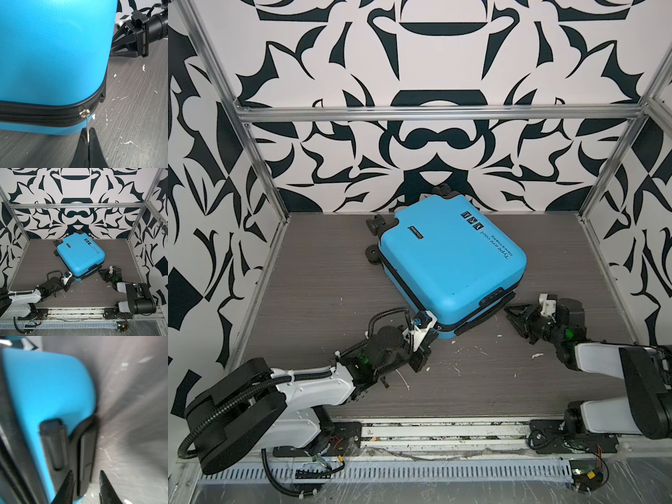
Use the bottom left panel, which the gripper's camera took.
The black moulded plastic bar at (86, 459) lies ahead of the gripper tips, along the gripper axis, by 3.3 cm.
